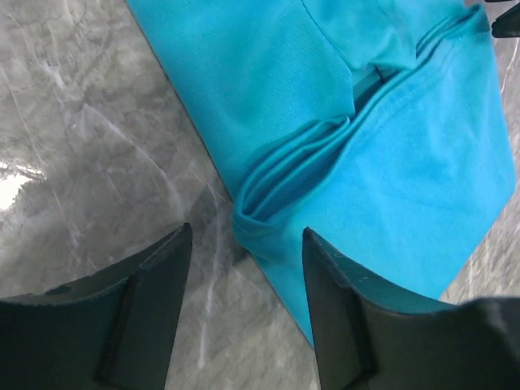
Please tell me the depth of the teal cloth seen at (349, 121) as seen from the camera. Answer in centimetres. Use a full sentence. Answer: The distance between the lens and the teal cloth is 18 centimeters.
What direction, left or right, puts the gripper in line with the teal cloth? Use a full sentence. Answer: To grasp the teal cloth, the jaws have to slide right.
